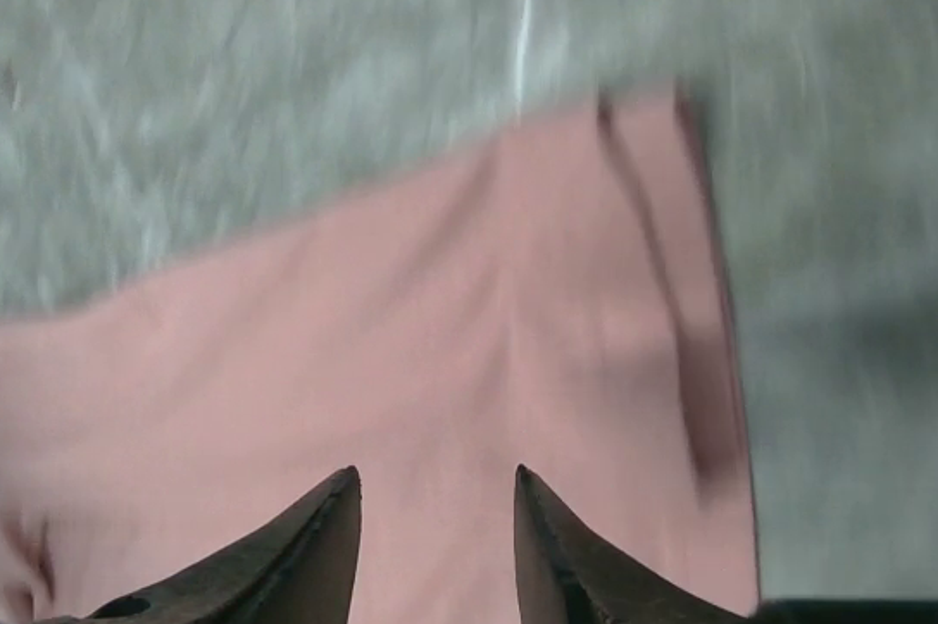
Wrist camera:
1. How far back from the lens is the pink cloth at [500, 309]? Answer in a sentence.
The camera is separated from the pink cloth by 20.0 cm.
2. How much left-right adjustment before the fingers are lined up with the pink cloth? Answer in a sentence.
The TCP must translate sideways to align with the pink cloth, by 1.7 cm right.
